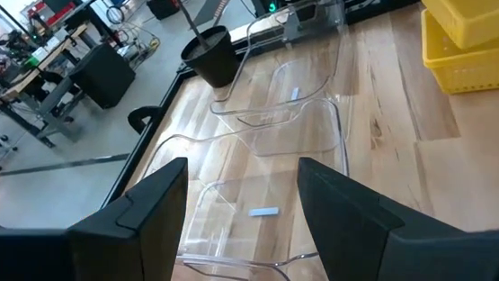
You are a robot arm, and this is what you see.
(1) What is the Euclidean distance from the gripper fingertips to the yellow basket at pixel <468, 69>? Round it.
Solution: 0.35 metres
